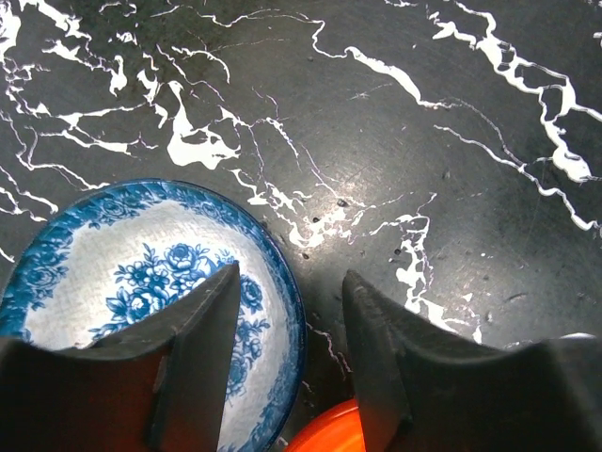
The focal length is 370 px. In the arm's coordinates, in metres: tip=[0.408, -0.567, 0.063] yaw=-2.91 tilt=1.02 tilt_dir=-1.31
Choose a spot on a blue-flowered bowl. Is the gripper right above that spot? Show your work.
Blue-flowered bowl: pixel (128, 250)
Going straight down, the gripper lands at: (289, 275)
Gap right in the picture ≈ -0.077 m
Gap up in the picture ≈ 0.011 m
Picture right, in the arm's axes = (cos(yaw), sin(yaw)) = (cos(-2.91), sin(-2.91)) = (-0.973, -0.230)
Picture up, in the arm's axes = (-sin(yaw), cos(yaw)) = (0.230, -0.973)
Move = gap right × picture right + gap up × picture up = -0.077 × (-0.973, -0.230) + 0.011 × (0.230, -0.973) = (0.077, 0.007) m
Target = tip + move = (0.408, -0.567) + (0.077, 0.007) = (0.485, -0.560) m
Distance to move = √(0.077² + 0.007²) = 0.077 m
Lined up (within 0.02 m)? 0.077 ≥ 0.02, so no
